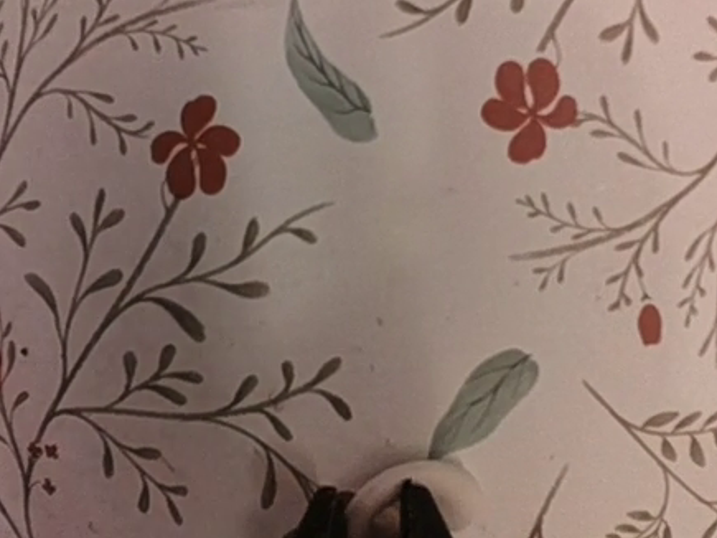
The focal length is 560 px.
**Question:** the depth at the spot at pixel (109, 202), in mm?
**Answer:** 104 mm.

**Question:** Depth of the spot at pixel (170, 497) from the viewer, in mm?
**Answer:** About 112 mm from the camera.

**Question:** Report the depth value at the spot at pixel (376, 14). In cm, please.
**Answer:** 9.6 cm from the camera.

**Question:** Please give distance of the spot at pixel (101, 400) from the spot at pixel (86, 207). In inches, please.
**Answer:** ~1.6 in

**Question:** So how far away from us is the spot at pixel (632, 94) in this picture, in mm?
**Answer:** Roughly 95 mm from the viewpoint.

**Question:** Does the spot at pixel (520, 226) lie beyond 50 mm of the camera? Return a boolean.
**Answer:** true

